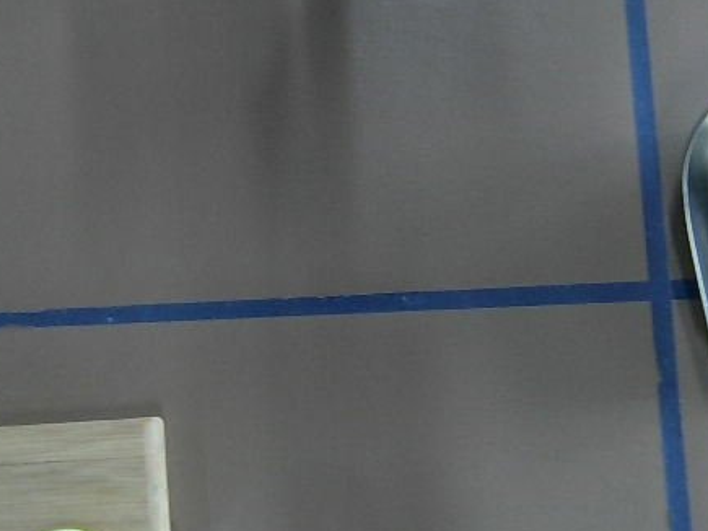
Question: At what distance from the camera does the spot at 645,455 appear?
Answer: 37.2 cm

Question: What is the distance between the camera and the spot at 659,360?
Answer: 37.4 cm

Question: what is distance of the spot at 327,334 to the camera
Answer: 39.6 cm

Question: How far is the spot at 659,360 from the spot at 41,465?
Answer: 32.1 cm

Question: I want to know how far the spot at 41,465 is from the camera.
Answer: 39.5 cm

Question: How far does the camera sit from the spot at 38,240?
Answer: 42.2 cm

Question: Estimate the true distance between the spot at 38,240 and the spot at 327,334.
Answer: 17.4 cm

